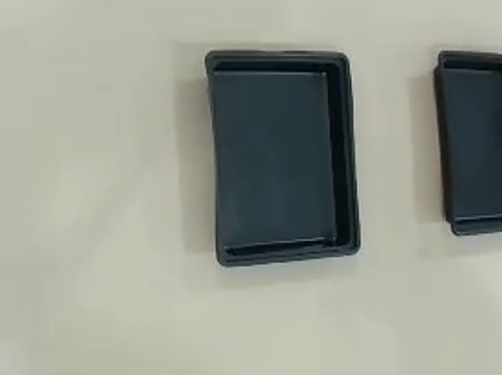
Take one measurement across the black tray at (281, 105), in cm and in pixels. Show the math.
Real span ~ 18.9 cm
Edge pixels: (276, 53), (288, 259)
Span in pixels = sqrt((288 - 276)**2 + (259 - 53)**2) = 206 px
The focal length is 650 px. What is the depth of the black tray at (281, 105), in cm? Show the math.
Depth = focal length * real span / span in pixels = 650 * 18.9 / 206 = 59.6 cm
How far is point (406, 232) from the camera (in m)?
0.66
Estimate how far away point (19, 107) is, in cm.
52.8
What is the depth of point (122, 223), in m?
0.57
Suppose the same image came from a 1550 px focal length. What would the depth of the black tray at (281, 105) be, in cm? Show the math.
Depth = focal length * real span / span in pixels = 1550 * 18.9 / 206 = 142.2 cm
